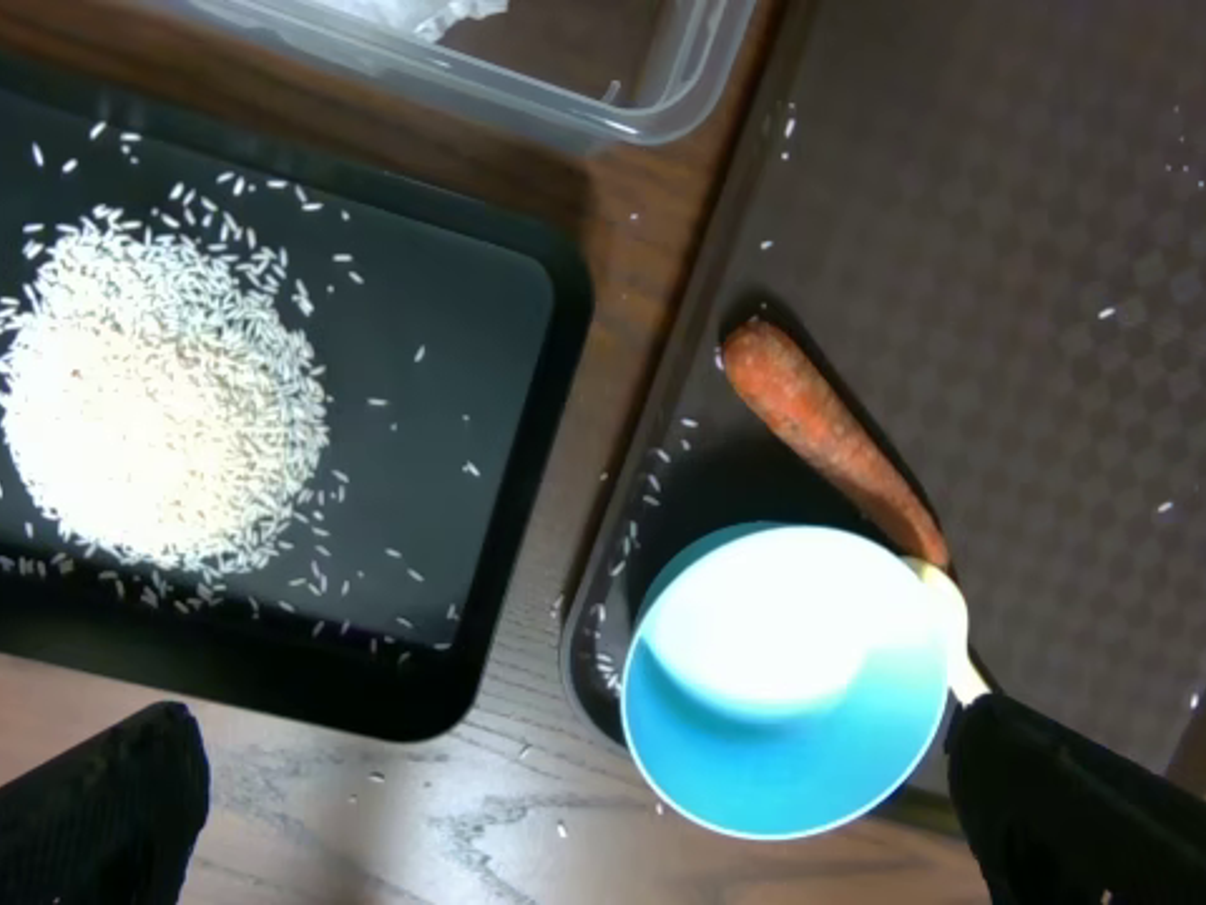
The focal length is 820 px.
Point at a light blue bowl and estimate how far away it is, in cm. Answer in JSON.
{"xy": [780, 695], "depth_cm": 33.4}
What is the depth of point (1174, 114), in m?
0.31
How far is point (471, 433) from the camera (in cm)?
30.8
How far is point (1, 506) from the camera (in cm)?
29.7
